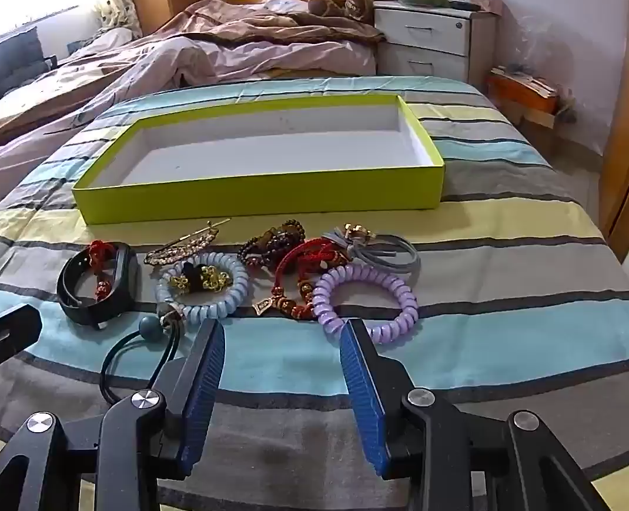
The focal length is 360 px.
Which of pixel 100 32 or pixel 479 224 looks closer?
pixel 479 224

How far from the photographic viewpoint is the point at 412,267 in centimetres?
20.2

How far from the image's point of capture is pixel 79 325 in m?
0.18

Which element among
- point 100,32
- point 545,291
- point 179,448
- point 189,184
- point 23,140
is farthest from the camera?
point 100,32

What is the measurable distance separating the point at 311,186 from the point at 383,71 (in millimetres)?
1300

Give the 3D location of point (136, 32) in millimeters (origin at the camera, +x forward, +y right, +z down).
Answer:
(2181, -1360, -1750)

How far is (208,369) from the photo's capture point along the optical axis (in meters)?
0.10

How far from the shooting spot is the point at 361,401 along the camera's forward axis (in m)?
0.09

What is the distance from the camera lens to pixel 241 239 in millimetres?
231

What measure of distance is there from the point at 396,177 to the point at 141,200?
17.7 centimetres

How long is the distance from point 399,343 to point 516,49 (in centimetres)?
161.3

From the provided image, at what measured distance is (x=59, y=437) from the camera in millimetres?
59

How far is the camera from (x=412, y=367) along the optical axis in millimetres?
156

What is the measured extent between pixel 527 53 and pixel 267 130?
1.48m

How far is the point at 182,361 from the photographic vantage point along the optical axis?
3.64 inches

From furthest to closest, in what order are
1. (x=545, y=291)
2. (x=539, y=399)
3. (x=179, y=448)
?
(x=545, y=291)
(x=539, y=399)
(x=179, y=448)

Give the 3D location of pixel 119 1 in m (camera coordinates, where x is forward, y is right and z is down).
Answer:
(1.999, -1.480, -1.987)

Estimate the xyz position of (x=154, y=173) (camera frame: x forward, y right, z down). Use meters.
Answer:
(0.301, -0.145, -0.074)

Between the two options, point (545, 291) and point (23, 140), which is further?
point (23, 140)

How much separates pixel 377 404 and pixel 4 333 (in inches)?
5.53

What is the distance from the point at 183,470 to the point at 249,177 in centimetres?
18.7

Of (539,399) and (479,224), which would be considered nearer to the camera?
(539,399)

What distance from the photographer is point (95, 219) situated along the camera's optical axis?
248 millimetres
